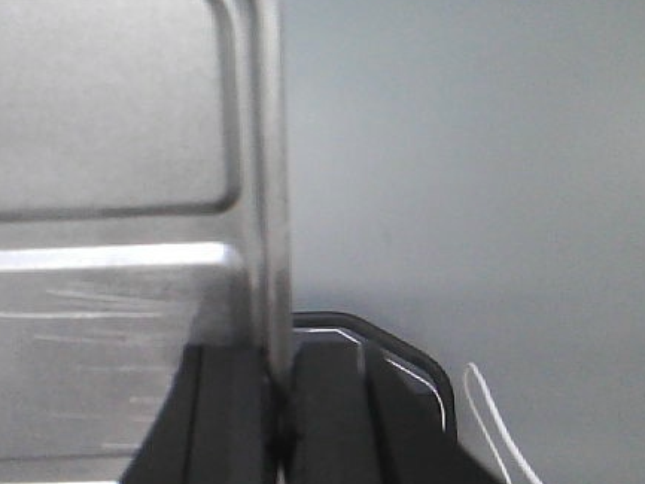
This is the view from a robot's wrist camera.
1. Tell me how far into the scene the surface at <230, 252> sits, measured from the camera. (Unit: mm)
124 millimetres
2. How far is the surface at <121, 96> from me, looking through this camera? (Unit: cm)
11.5 centimetres
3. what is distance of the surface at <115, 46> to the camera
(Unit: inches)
4.4 inches
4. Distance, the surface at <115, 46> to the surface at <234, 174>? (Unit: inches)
1.1 inches
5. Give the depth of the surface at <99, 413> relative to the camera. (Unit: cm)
13.5 centimetres
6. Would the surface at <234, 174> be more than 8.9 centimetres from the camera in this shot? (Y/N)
Y
